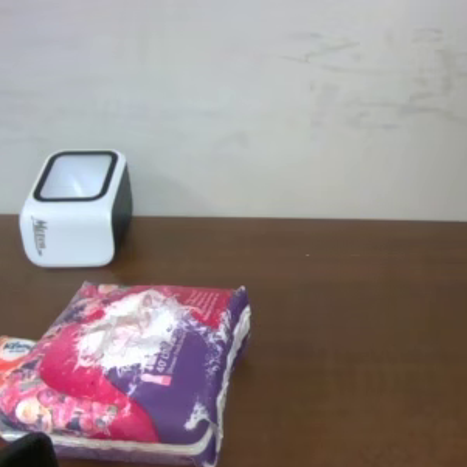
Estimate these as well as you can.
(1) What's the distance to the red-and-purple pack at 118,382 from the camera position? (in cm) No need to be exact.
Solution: 28 cm
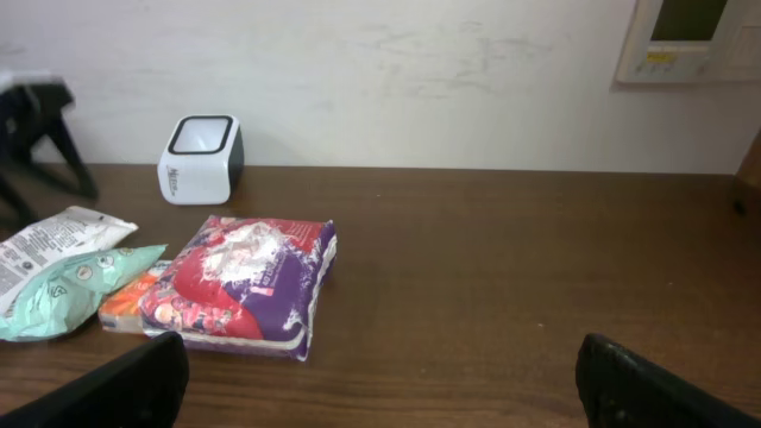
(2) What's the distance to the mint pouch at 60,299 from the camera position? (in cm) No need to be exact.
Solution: 29 cm
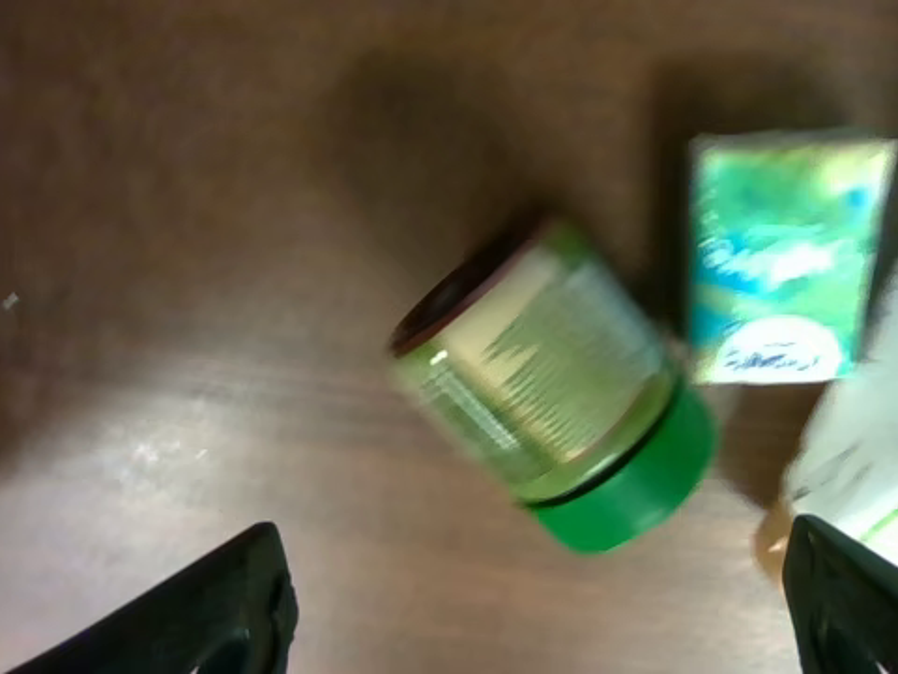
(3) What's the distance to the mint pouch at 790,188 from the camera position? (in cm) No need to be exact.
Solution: 16 cm
